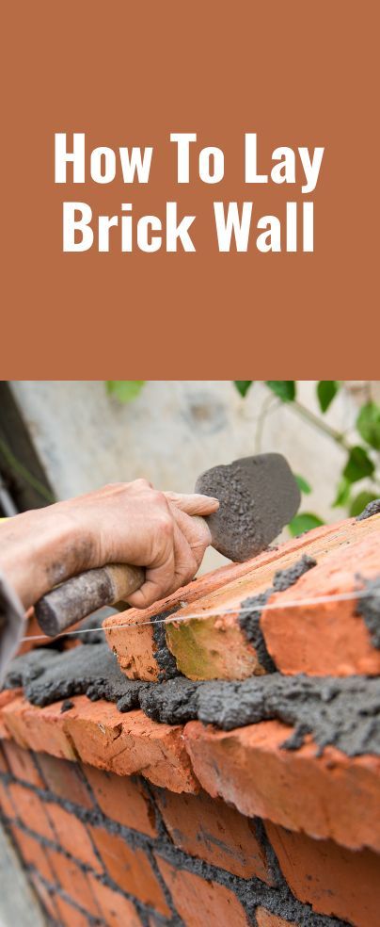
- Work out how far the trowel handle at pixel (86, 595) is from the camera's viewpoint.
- In this image, the depth of the trowel handle at pixel (86, 595) is roughly 86.3 centimetres.
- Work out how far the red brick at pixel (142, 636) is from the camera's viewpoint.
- In this image, the depth of the red brick at pixel (142, 636) is roughly 97.3 centimetres.
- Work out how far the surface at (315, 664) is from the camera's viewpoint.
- In this image, the depth of the surface at (315, 664) is roughly 76.9 centimetres.
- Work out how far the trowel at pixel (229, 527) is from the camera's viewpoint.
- In this image, the depth of the trowel at pixel (229, 527) is roughly 103.1 centimetres.
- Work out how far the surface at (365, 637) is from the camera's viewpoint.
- In this image, the depth of the surface at (365, 637) is roughly 73.4 centimetres.
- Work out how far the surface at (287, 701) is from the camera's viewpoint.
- In this image, the depth of the surface at (287, 701) is roughly 77.4 centimetres.
